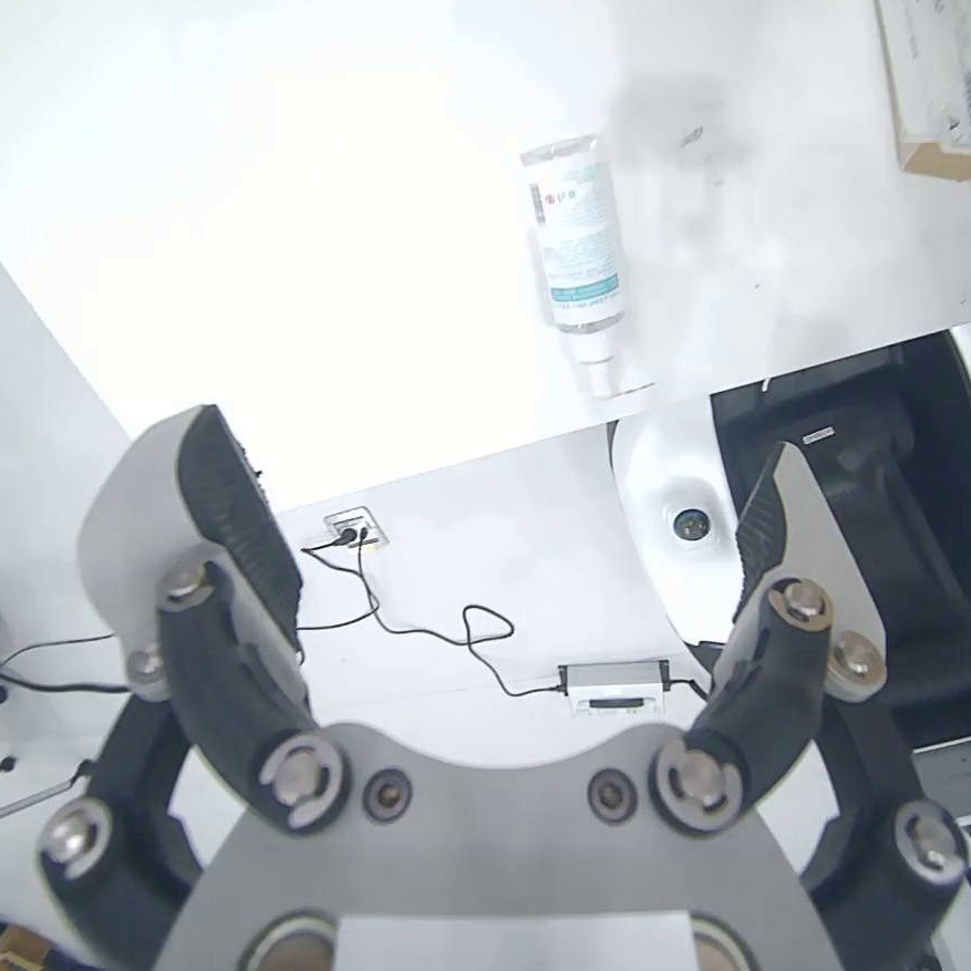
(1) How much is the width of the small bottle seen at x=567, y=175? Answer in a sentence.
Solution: It measures about 37mm.
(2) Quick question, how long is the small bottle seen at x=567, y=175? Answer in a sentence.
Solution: I make the small bottle seen at x=567, y=175 about 140mm.
